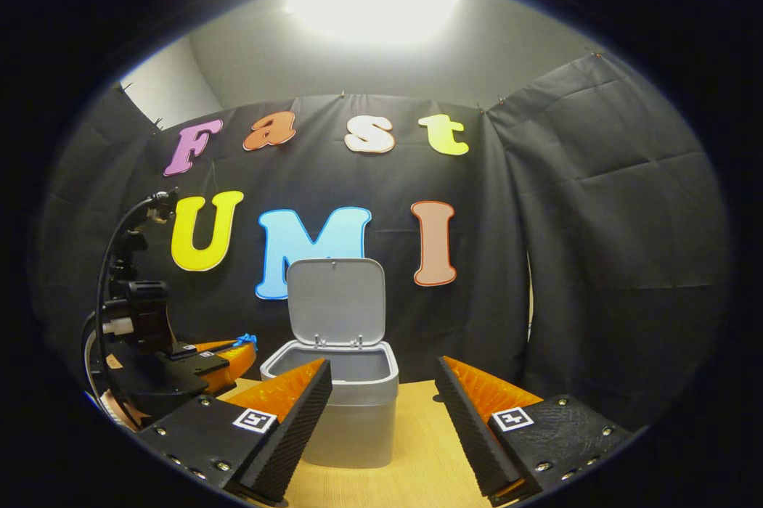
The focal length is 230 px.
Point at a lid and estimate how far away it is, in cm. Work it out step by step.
Pixel: (334, 284)
Endpoints: (287, 302), (385, 302)
Size in pixels = 385 - 287 = 98 px
Actual size ≈ 19.6 cm
Depth = focal length · actual size / size in pixels = 230 · 19.6 / 98 = 46.0 cm
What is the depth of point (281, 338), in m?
0.629
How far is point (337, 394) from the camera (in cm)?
24.8
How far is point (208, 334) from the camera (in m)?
0.582
